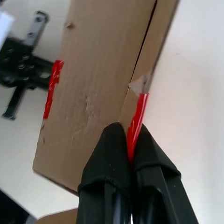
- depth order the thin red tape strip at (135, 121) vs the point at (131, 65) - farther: The point at (131, 65).
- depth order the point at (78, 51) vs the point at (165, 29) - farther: The point at (78, 51).
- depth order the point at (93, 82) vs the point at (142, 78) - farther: The point at (93, 82).
